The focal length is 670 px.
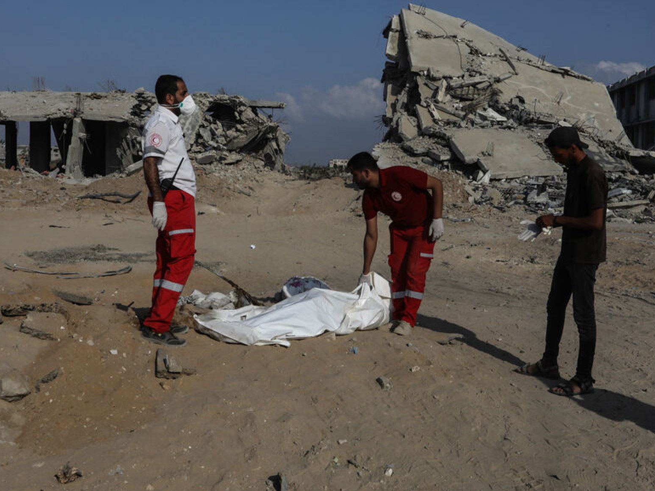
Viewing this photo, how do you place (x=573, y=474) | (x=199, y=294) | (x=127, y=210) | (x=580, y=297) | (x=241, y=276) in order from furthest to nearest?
(x=127, y=210), (x=241, y=276), (x=199, y=294), (x=580, y=297), (x=573, y=474)

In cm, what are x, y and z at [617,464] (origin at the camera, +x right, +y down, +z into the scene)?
(142, 107, 324)

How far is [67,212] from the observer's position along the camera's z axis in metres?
13.6

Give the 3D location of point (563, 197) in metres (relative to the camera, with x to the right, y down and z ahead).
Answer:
(5.28, -1.07, 14.88)

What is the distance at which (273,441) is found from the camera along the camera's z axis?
3408mm

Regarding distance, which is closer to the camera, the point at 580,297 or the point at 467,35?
the point at 580,297

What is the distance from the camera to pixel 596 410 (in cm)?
387

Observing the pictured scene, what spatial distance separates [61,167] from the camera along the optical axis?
19777 millimetres

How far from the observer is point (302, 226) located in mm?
12754

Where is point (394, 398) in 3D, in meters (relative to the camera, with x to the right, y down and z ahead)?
(0.39, 0.90, 3.90)

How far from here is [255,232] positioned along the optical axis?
40.4 ft

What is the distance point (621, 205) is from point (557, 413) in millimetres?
12418

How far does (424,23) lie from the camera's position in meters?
22.6

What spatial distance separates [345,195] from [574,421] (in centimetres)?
1137

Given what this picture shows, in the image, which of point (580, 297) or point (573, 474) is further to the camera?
point (580, 297)

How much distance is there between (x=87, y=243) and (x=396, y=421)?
24.1 ft

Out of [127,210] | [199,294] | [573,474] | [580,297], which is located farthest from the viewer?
[127,210]

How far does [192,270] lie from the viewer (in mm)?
7171

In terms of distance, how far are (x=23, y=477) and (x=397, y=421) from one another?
6.13ft

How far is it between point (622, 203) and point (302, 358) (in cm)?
1267

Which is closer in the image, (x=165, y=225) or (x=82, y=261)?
(x=165, y=225)

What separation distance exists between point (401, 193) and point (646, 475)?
2.59m

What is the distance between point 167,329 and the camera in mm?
4524
